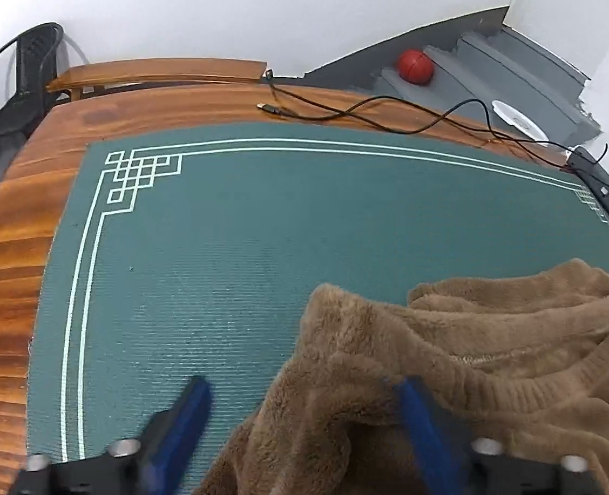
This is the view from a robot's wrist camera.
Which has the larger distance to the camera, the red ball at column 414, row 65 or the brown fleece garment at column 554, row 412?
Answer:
the red ball
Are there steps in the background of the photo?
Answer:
Yes, there are grey steps at the upper right.
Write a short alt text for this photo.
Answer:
Gripper above brown fleecy fabric on a wooden table
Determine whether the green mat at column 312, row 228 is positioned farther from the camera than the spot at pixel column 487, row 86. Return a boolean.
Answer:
false
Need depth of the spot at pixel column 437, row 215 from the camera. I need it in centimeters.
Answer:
28.1 cm
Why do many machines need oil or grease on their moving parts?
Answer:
Oil or grease reduces friction, so the parts move smoothly and wear out more slowly.
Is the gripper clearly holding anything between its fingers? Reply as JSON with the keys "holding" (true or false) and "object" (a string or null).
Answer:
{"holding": false, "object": null}
